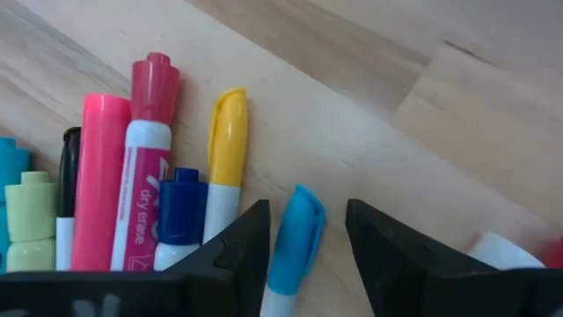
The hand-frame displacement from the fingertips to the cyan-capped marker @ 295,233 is 0.2 inches left, 0.2 inches down and 0.3 inches back.
